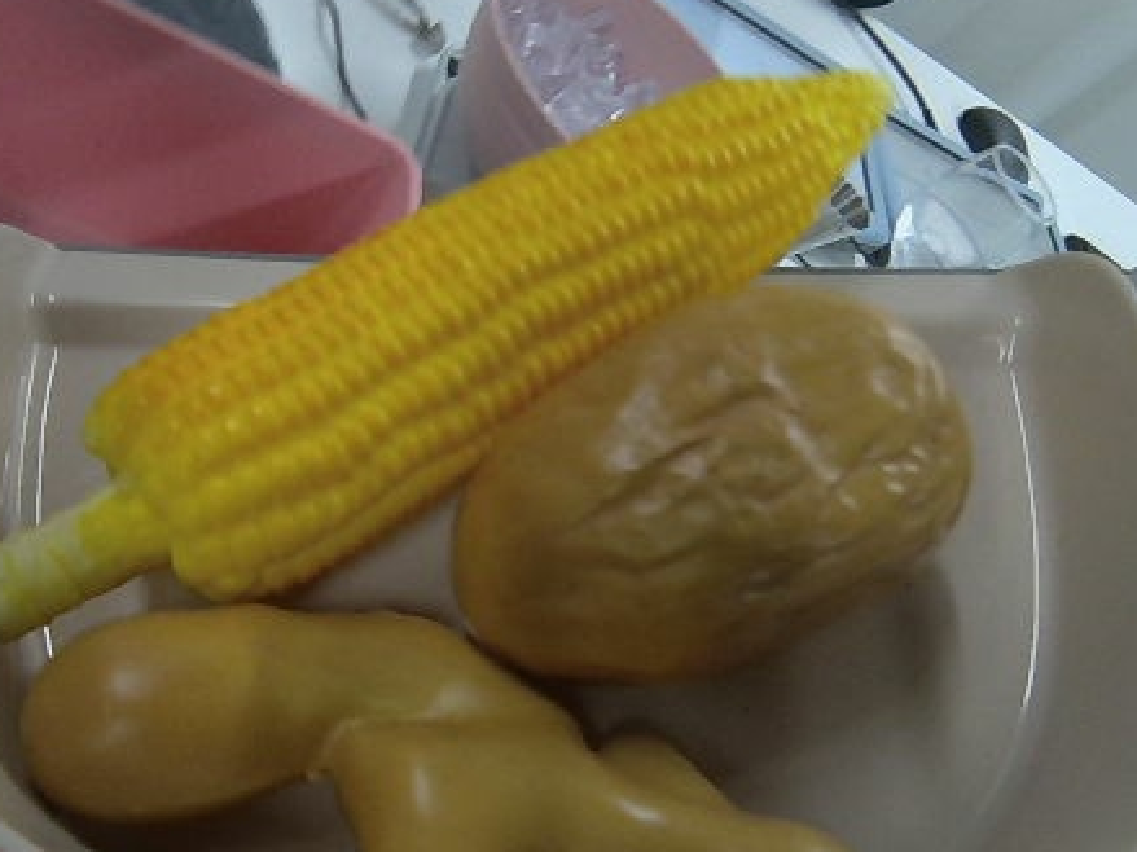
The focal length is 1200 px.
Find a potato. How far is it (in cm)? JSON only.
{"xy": [749, 464], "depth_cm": 17.1}
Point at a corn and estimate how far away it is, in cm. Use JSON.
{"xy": [330, 405], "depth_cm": 17.3}
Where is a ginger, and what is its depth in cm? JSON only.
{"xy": [480, 801], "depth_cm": 15.5}
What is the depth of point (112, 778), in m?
0.157
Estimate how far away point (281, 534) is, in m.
0.172
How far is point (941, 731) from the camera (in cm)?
21.1
